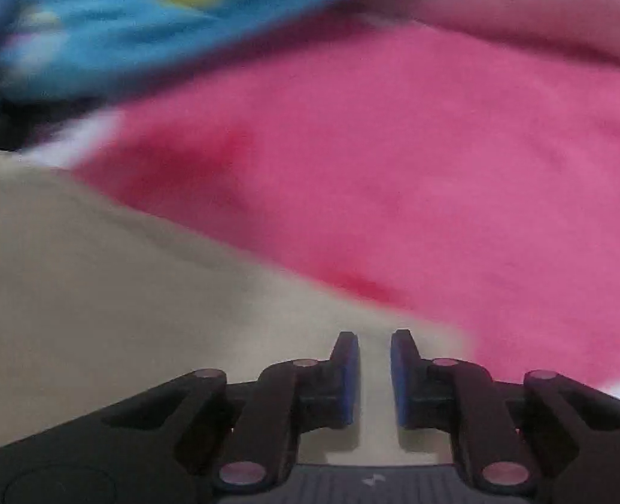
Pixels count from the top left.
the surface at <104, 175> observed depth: 30.3 centimeters
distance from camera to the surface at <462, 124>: 24.8 centimeters
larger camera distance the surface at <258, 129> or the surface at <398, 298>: the surface at <258, 129>
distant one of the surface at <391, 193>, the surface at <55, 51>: the surface at <55, 51>
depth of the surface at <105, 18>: 30.7 centimeters
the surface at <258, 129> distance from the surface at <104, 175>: 12.1 centimeters
